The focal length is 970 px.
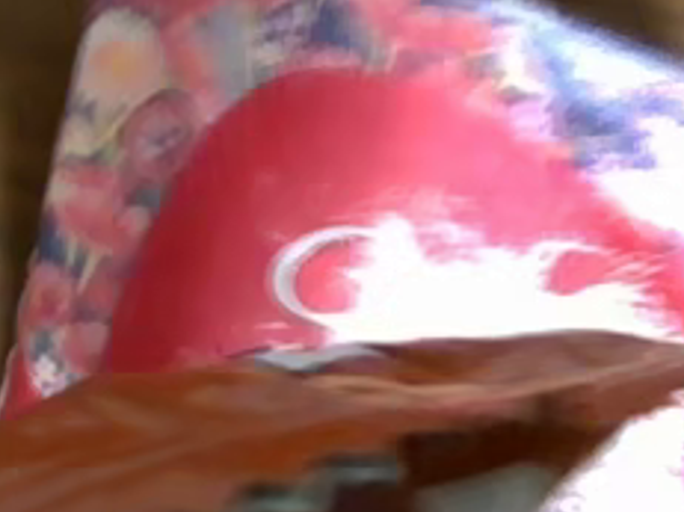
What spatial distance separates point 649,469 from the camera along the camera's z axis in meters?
0.16

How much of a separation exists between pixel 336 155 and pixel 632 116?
0.166ft

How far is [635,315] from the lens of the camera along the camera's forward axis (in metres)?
0.16

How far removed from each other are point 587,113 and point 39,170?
95mm

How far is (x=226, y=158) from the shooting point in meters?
0.13

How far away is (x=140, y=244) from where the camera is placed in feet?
0.43

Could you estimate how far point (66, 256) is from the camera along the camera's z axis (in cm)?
13.1

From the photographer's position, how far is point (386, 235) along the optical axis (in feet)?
0.46

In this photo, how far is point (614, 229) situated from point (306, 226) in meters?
0.05

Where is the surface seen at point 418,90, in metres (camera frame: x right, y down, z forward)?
(0.010, -0.023, 0.142)

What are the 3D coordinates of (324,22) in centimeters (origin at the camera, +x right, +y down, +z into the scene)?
(-0.3, -3.2, 13.8)

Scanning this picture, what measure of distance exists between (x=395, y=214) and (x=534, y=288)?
2.5 centimetres

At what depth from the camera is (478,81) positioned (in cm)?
14.7

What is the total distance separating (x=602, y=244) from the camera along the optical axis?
15.3cm

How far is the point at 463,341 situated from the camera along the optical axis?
140 millimetres

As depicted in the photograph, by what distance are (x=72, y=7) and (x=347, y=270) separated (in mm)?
79

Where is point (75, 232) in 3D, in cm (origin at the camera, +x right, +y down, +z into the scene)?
(-3.7, -0.3, 13.1)
